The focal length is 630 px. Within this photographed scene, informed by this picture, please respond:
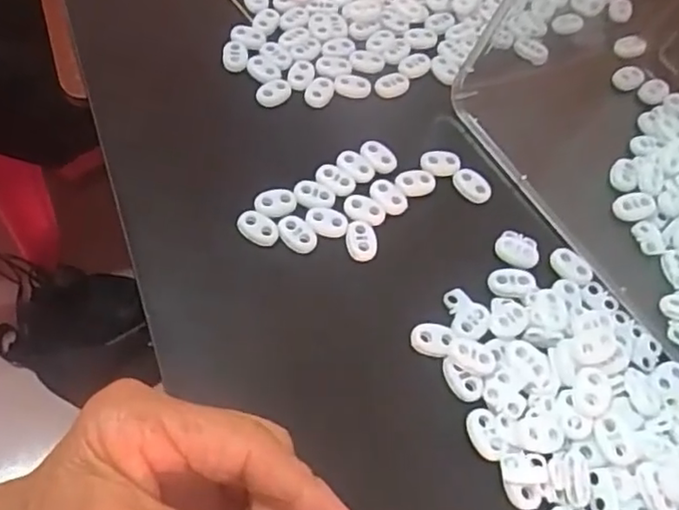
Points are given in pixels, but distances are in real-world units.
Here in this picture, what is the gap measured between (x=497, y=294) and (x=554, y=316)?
0.090 ft

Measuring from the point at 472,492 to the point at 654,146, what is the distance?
0.234 meters

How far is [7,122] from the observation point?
0.865m

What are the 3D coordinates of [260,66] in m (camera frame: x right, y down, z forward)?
(-0.049, -0.115, 0.376)

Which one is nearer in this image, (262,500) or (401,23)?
(262,500)

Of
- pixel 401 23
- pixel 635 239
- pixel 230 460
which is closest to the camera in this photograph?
pixel 230 460

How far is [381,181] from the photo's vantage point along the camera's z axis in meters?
0.350

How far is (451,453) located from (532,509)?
0.038 m

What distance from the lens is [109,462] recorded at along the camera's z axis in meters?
0.186

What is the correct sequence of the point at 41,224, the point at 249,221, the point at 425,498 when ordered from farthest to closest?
the point at 41,224 → the point at 249,221 → the point at 425,498

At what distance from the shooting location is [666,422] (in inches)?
12.22

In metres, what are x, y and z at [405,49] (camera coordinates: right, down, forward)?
(0.041, -0.132, 0.408)

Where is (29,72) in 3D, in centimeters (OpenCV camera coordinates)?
(-40.8, -24.0, 77.5)

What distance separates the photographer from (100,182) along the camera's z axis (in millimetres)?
1095

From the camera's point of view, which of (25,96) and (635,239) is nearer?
(635,239)

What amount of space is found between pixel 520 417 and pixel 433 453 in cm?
4.1

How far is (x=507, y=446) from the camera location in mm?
291

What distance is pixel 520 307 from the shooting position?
0.324 m

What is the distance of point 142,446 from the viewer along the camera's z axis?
18.7cm

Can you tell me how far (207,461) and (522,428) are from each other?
0.156 m

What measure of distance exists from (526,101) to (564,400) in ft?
0.652

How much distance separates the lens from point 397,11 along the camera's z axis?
16.43 inches

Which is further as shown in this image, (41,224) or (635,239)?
(41,224)
